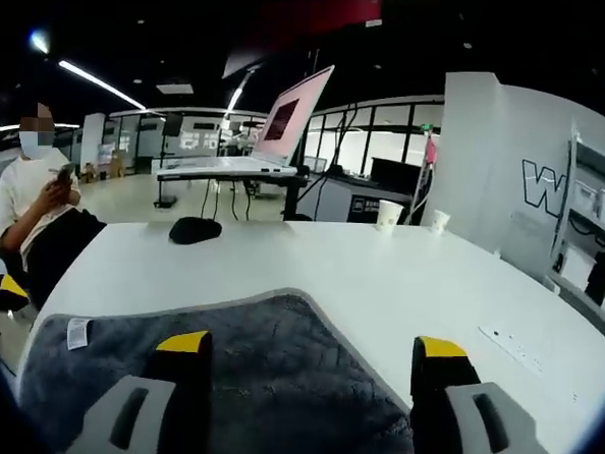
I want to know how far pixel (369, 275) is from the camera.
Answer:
about 324mm
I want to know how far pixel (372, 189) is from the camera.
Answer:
about 2094mm
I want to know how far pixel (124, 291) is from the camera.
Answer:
about 179mm
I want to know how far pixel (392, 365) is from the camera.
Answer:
about 156mm
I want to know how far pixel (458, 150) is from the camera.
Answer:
about 1848mm
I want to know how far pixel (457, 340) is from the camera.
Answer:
about 185mm
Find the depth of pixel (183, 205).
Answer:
about 3072mm
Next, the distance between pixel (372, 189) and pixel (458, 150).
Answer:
about 1193mm
